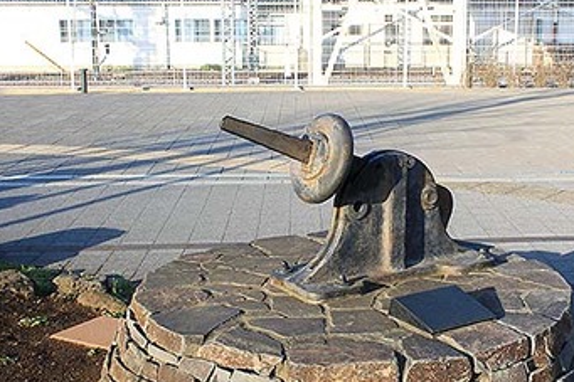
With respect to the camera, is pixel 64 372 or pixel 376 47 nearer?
pixel 64 372

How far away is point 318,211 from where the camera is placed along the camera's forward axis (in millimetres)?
8722

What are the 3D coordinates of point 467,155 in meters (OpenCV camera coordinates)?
(2.54, -0.50, 11.96)

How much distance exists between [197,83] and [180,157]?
39.9ft

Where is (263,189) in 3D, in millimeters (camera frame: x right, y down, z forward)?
(-264, -18, 9807)

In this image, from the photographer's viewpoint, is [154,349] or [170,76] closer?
[154,349]

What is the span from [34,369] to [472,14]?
20784mm

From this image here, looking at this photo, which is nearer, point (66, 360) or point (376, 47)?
point (66, 360)

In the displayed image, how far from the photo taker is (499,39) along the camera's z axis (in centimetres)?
2408

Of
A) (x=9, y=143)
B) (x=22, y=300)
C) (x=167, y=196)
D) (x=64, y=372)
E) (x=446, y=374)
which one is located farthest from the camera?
(x=9, y=143)

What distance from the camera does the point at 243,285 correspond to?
14.3 feet

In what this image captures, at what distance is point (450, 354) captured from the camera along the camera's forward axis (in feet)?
11.2

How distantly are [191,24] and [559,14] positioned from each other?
12.2 m

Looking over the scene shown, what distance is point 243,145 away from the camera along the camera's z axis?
13042 millimetres

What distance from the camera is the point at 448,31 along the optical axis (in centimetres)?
2564

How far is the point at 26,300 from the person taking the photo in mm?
5729

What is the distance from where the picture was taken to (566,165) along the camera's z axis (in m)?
11.1

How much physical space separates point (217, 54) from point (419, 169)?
25571mm

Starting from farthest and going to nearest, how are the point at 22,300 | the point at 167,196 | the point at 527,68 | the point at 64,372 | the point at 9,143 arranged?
the point at 527,68
the point at 9,143
the point at 167,196
the point at 22,300
the point at 64,372

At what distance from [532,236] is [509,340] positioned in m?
4.30

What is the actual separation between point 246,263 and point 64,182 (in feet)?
20.3

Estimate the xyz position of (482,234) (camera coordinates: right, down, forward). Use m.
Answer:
(1.77, 0.40, 7.66)

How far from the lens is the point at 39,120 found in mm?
16499
